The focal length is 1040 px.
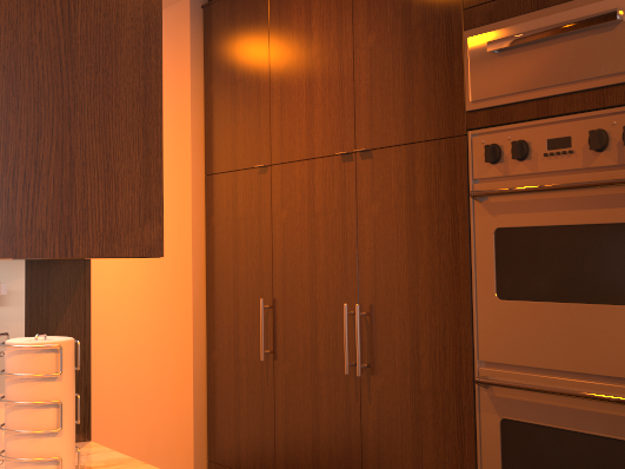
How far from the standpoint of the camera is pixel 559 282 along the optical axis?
302 centimetres

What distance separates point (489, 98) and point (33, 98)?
5.21ft

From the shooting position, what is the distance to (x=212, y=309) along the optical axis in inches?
187

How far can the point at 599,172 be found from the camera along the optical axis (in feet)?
9.47

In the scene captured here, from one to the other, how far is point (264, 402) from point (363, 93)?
140cm

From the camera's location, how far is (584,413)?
294cm

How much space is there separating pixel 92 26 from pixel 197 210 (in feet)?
8.71

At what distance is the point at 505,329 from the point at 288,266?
4.05ft

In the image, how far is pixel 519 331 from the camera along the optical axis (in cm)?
314

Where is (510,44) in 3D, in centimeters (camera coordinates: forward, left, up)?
(312, -59, 57)

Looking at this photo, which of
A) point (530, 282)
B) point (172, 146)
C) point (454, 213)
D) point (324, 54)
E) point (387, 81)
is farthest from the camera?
point (172, 146)

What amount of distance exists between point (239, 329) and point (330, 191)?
0.90 metres

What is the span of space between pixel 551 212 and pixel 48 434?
1.60 meters

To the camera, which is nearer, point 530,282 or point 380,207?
point 530,282

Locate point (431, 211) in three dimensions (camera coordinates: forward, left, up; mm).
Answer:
(3485, -390, 78)

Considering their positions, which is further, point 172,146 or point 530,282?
point 172,146

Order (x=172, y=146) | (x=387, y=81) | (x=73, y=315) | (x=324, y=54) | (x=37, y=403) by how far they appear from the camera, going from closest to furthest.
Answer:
(x=37, y=403) < (x=73, y=315) < (x=387, y=81) < (x=324, y=54) < (x=172, y=146)

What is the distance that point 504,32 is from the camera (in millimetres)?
3172

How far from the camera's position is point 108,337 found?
5.62 metres

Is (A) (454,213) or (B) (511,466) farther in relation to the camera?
(A) (454,213)

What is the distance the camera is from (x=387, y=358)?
3.69 m

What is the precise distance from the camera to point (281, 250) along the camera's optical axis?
14.0 feet

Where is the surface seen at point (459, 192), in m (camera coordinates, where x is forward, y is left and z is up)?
(3.37, -0.47, 0.13)
